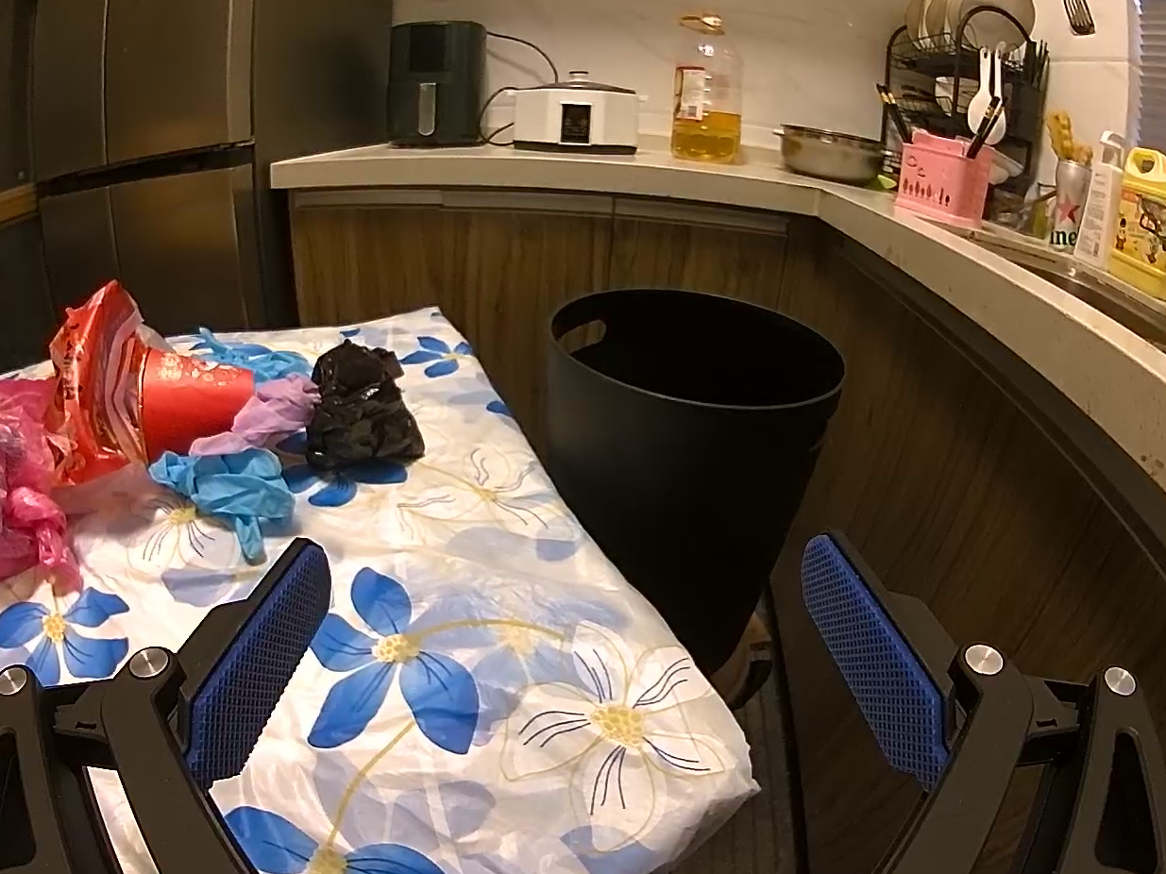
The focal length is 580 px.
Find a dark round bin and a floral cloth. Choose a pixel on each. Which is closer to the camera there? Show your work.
Dark round bin: pixel (686, 426), depth: about 32.2 cm
Floral cloth: pixel (492, 741), depth: about 20.2 cm
Compare the depths: 20.2 < 32.2
Closer to the camera: floral cloth
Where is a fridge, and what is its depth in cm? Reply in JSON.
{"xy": [214, 85], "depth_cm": 74.5}
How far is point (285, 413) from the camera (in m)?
0.322
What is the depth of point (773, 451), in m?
0.335
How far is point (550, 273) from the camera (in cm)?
96.6
